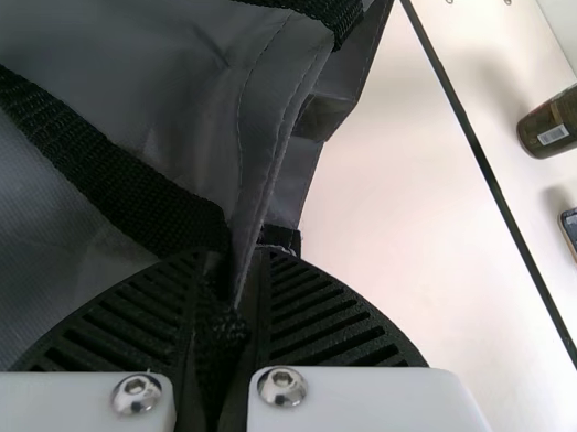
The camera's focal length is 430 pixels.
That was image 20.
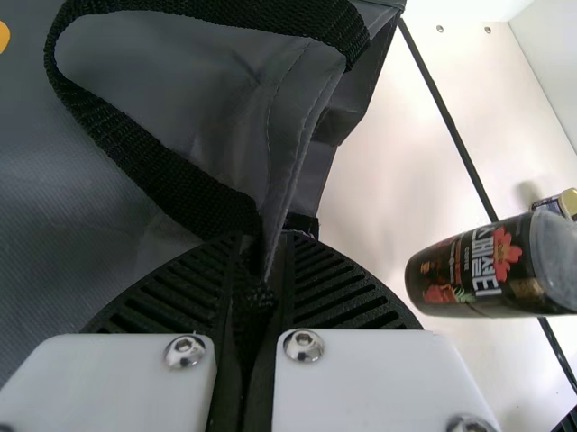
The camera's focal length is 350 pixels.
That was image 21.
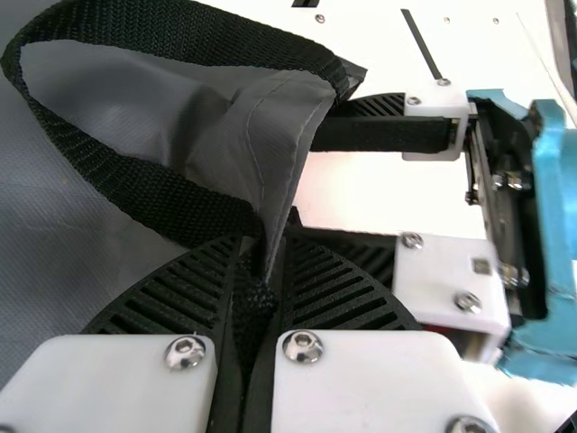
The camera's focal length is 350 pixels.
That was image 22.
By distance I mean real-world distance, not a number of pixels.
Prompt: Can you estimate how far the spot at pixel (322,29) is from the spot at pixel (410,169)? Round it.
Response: It comes to 21 centimeters.

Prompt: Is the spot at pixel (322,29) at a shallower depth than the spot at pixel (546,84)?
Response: yes

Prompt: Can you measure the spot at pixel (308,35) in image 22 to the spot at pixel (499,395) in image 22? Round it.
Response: Estimated: 48 centimeters.

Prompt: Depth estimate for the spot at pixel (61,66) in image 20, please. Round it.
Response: It's 18 centimeters away.

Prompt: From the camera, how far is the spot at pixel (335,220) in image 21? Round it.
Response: The spot at pixel (335,220) in image 21 sits about 38 centimeters away.

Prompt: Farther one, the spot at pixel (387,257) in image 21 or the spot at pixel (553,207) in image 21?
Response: It's the spot at pixel (553,207) in image 21.

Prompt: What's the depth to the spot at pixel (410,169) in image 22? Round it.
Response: That's 44 centimeters.

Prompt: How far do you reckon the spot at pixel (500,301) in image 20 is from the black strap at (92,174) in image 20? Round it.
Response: It comes to 43 centimeters.

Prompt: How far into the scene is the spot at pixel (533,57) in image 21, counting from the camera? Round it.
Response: 65 centimeters or so.

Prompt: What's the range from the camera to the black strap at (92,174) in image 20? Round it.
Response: 16 centimeters from the camera.

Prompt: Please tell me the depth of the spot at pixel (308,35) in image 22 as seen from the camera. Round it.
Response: About 43 centimeters.

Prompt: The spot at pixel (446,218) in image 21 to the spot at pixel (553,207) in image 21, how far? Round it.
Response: I get 19 centimeters.

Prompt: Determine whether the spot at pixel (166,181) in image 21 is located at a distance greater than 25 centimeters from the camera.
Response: no

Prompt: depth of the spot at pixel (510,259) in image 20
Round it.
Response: Its depth is about 48 centimeters.

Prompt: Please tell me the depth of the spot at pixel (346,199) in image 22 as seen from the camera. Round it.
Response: Around 39 centimeters.

